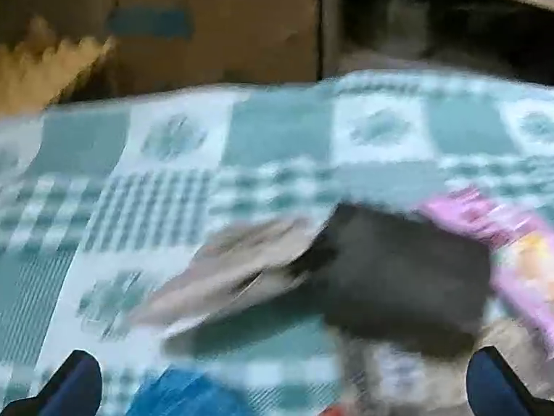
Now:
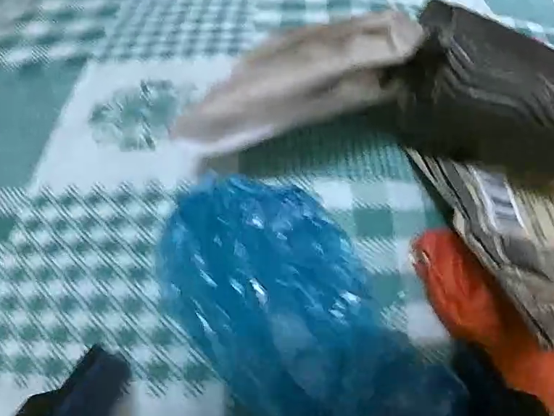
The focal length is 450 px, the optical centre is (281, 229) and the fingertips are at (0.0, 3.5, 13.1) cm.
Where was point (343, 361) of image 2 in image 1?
out of view
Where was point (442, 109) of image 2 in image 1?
[343, 297]
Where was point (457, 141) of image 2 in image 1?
[363, 322]
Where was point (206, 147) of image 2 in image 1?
[162, 332]
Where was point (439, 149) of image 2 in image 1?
[354, 326]
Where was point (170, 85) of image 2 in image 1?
[140, 272]
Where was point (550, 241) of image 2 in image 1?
[443, 401]
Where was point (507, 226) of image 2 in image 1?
[399, 394]
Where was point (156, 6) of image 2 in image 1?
[132, 185]
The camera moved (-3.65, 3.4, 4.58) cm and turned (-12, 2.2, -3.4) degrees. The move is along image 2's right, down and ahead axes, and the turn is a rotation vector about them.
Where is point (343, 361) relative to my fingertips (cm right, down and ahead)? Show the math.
Same point in image 1: out of view, so can't triangulate
Estimated depth ≈ 9.5 cm
Right of the camera = (x − centre x) × depth ÷ focal length = (343 − 281) × 9.5 ÷ 450 = 1.3 cm
Down from the camera = (y − centre y) × depth ÷ focal length = (361 − 229) × 9.5 ÷ 450 = 2.8 cm
Offset = (right, down, depth) − fingertips = (1.3, 2.8, 9.5) − (0.0, 3.5, 13.1) = (1.3, -0.7, -3.6) cm
Between the fingers? maybe
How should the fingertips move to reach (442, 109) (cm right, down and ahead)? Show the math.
Same point in image 1: (343, 297)
Lens distortion: too large to triangulate
Estimated depth ≈ 13.7 cm
Right of the camera ≈ 5.3 cm
Down from the camera ≈ -3.9 cm
Offset = (right, down, depth) − fingertips = (5.3, -3.9, 13.7) − (0.0, 3.5, 13.1) = (5.3, -7.4, 0.6) cm
Between the fingers? no
